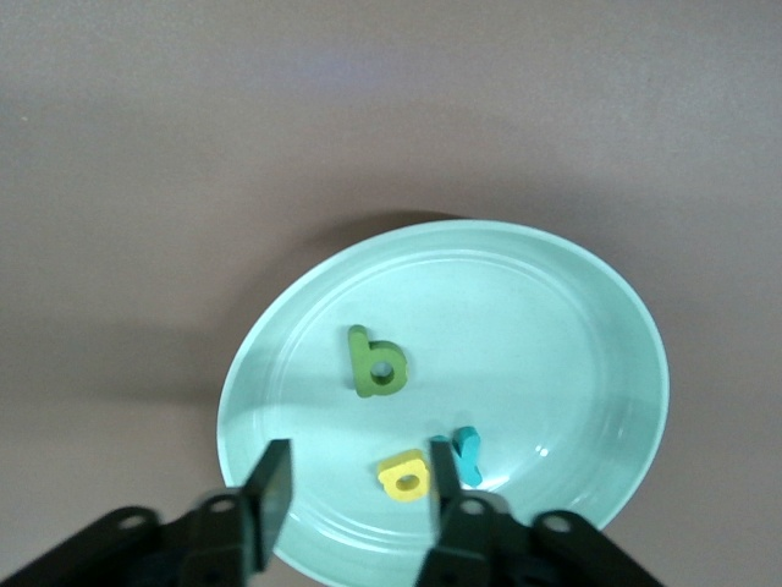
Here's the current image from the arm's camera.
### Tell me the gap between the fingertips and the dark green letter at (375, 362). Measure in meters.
0.057m.

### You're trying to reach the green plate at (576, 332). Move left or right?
Right.

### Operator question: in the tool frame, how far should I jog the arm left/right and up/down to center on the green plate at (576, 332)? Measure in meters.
Right 0.094m; up 0.037m.

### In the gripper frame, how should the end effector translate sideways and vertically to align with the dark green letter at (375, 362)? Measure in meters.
Right 0.003m; up 0.024m.

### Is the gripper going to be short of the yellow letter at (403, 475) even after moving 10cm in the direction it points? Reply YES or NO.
NO.

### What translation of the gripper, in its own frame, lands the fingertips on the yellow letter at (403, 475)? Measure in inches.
Right 0.6in; down 1.4in; forward 2.5in.

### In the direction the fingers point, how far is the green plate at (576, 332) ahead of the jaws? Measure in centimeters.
5.4cm.

